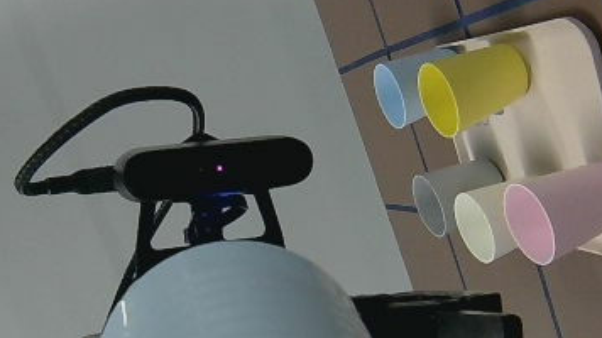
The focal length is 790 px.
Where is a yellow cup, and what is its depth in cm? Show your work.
Location: (467, 88)
Edge pixels: (425, 106), (523, 57)
Size in the image = sqrt((523 - 425)^2 + (106 - 57)^2) = 110 px
Actual size ≈ 10.5 cm
Depth = focal length * actual size / size in the image = 790 * 10.5 / 110 = 75.4 cm
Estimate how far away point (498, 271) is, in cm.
100.6
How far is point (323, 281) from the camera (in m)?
0.18
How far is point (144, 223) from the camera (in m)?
0.36
